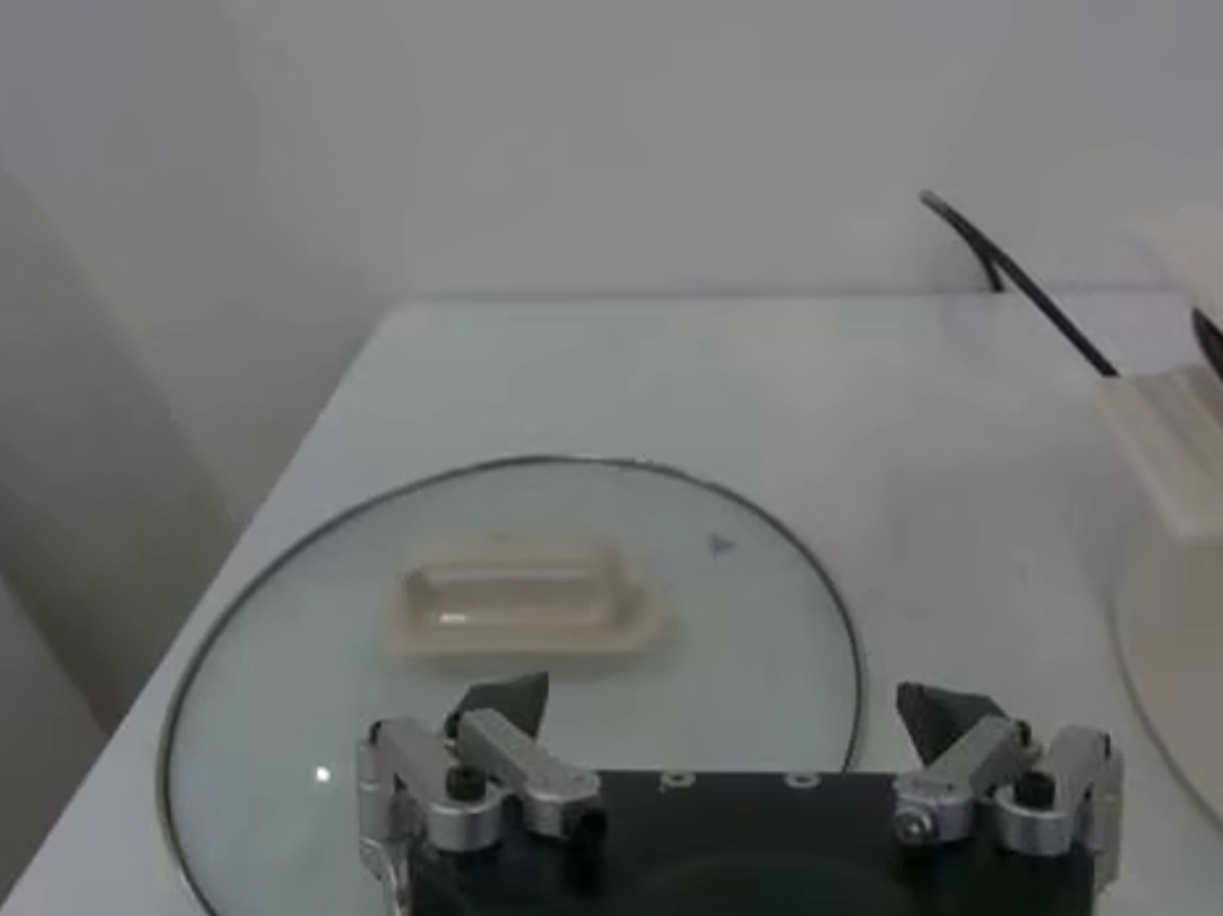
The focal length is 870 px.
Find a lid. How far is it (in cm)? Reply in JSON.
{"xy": [736, 691], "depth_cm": 34.0}
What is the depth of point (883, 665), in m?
0.354
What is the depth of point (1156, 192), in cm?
59.1
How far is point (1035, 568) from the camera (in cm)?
39.7
